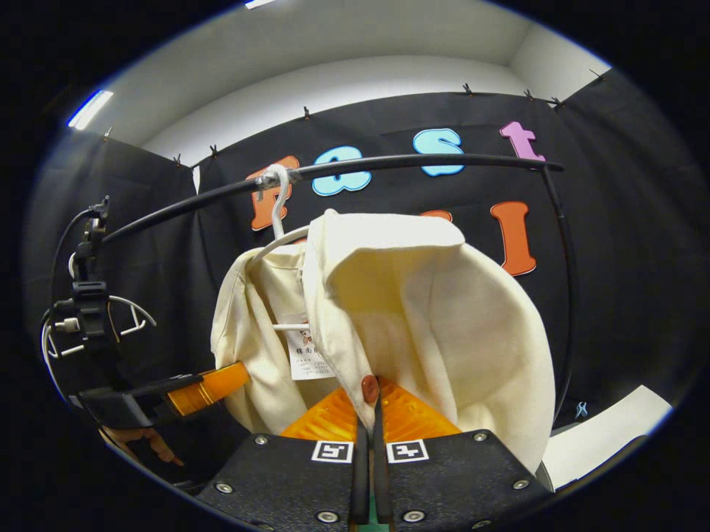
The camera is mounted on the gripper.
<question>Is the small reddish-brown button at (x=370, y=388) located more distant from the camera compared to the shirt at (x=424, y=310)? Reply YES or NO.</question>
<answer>NO</answer>
